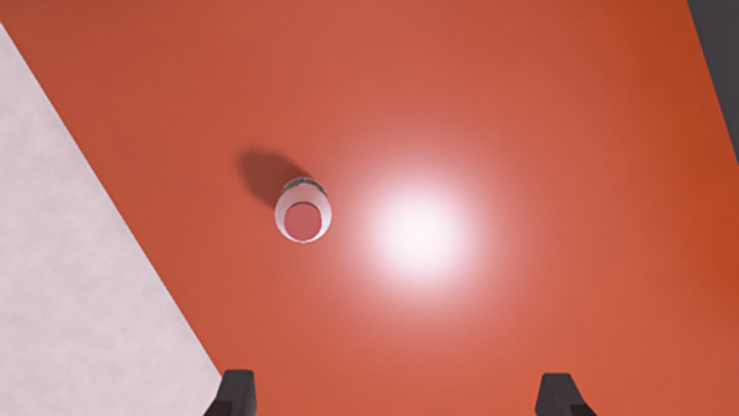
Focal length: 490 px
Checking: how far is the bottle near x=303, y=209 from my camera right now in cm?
37.9

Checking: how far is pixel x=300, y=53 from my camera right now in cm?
46.9

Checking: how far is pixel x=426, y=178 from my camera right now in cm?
50.5

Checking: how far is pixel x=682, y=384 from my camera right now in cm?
58.9

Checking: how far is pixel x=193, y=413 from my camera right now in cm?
150.4

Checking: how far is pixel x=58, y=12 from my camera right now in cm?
43.6

